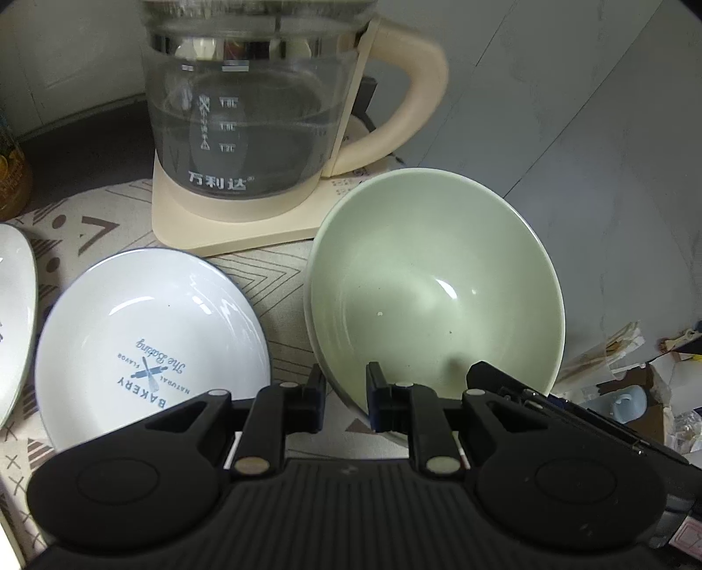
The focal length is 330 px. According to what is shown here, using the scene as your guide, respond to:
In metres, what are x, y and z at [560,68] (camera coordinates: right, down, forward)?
(0.390, -0.406, 0.393)

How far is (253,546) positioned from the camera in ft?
0.122

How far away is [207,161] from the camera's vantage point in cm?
17.0

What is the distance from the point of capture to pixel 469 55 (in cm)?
34.9

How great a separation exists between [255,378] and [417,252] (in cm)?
12.8

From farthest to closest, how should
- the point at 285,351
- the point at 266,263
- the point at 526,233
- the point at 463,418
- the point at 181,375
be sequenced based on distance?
1. the point at 266,263
2. the point at 285,351
3. the point at 181,375
4. the point at 526,233
5. the point at 463,418

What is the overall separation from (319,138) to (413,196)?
0.073 metres

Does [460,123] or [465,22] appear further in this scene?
[460,123]

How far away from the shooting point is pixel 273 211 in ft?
0.760

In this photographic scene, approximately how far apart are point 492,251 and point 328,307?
0.106 metres

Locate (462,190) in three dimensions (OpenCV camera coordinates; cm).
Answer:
(6.6, -5.7, 17.4)

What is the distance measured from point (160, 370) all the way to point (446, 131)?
1.780 feet

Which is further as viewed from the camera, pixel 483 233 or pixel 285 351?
pixel 285 351

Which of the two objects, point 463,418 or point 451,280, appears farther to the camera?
point 451,280

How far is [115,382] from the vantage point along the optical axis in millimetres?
176

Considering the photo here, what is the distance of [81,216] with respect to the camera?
21.5 cm

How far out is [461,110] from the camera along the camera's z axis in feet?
1.508

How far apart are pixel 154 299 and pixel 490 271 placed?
0.225 meters

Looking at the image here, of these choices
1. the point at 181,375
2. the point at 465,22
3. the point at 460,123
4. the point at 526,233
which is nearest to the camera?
the point at 526,233

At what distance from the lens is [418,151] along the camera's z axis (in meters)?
0.526

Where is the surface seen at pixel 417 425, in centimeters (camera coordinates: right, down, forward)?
(1.8, 3.4, 7.7)

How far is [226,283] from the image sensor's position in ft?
0.658

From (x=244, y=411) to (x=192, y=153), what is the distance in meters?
0.152
